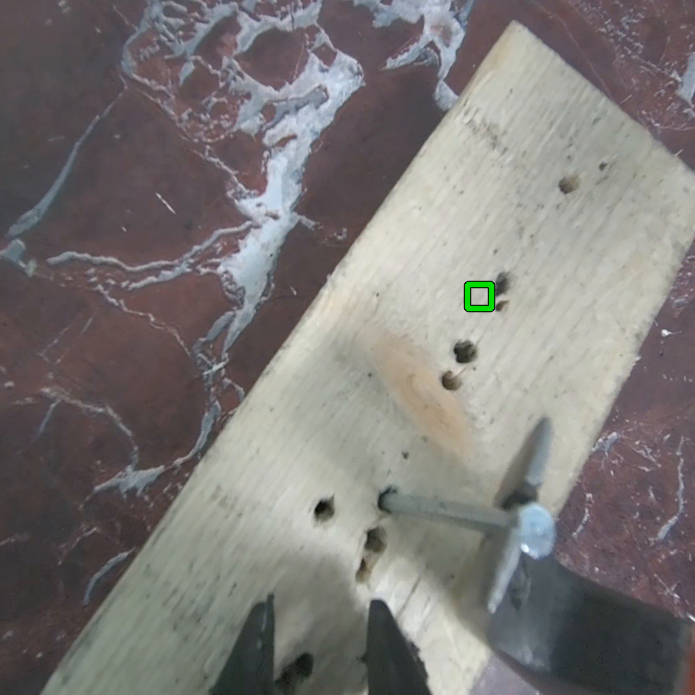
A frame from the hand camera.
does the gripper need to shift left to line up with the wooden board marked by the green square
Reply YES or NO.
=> NO.
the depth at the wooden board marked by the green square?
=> It's 119 millimeters away.
